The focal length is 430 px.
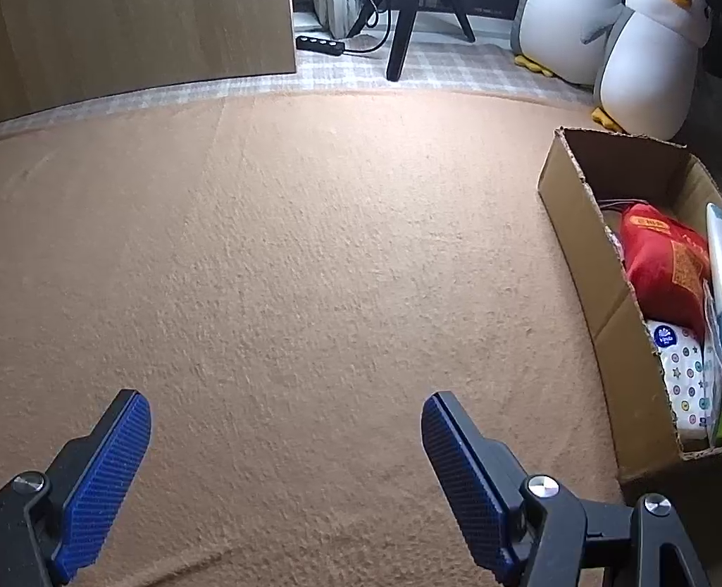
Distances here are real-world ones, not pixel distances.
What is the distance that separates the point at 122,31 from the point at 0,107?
23.9 centimetres

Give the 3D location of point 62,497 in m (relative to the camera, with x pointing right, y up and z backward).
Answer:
(-0.053, -0.039, -0.060)

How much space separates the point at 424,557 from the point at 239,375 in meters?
0.152

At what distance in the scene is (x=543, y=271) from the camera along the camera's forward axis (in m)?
0.306

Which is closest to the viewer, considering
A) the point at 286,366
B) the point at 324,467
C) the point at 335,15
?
the point at 324,467

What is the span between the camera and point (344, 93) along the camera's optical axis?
0.428m

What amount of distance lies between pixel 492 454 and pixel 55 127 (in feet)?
1.861

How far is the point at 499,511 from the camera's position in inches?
2.81

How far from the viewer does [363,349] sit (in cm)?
26.7

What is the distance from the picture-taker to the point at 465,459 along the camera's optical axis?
8.7 centimetres

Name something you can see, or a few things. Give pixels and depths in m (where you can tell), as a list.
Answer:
- dotted white pack (687,371)
- red packet (666,265)
- cardboard box (582,215): 0.277 m
- tan carpet (282,251): 0.308 m

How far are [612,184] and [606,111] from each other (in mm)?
142

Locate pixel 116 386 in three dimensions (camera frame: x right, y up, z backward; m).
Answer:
(-0.154, -0.062, -0.243)

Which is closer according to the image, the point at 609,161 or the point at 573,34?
the point at 609,161

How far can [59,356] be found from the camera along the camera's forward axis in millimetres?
250

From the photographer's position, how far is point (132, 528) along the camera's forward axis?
0.642 feet

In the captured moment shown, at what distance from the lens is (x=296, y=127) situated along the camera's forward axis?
392mm

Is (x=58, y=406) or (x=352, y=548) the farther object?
(x=58, y=406)
